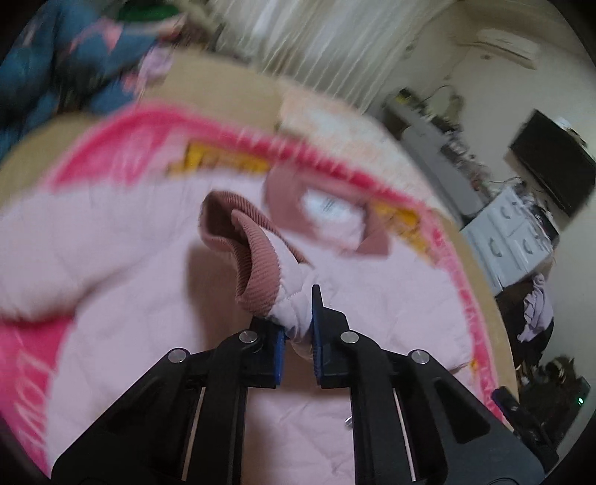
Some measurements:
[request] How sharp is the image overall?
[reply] Soft and somewhat blurry
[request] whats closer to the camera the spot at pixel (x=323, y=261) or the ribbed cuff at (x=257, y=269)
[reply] the ribbed cuff at (x=257, y=269)
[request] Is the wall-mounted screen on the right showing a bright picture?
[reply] No, the screen is dark.
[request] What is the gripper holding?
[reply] The end of a pale pink garment's sleeve
